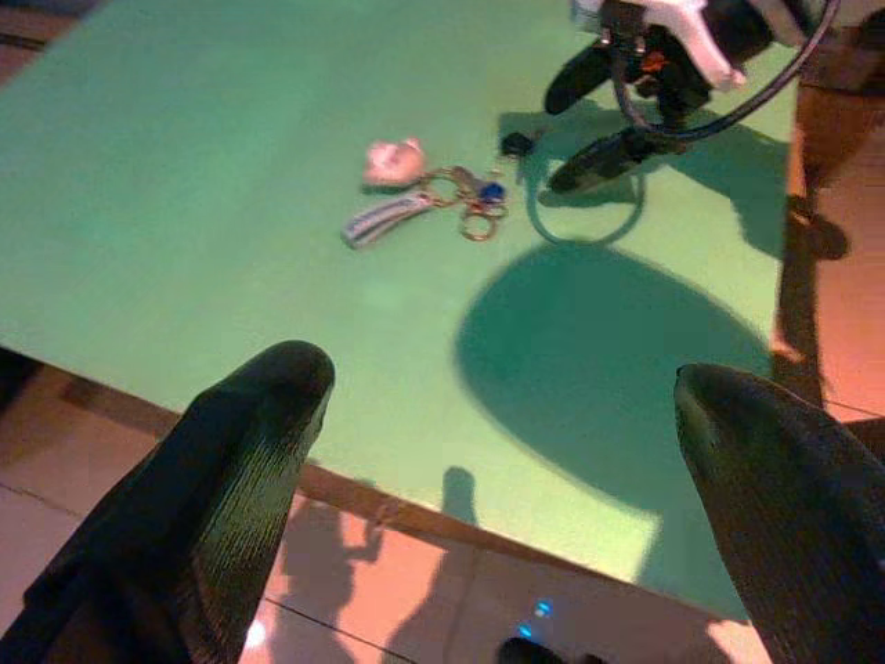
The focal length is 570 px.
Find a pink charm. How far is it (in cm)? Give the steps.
Pixel: (390, 158)
Endpoints: (367, 162), (423, 162)
Size in the image = 423 - 367 = 56 px
Real size ~ 3.8 cm
Distance from the camera = focal length * real size / size in the image = 570 * 3.8 / 56 = 38.7 cm
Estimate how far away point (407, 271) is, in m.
0.358
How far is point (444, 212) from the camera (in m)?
0.380
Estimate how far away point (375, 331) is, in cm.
33.9
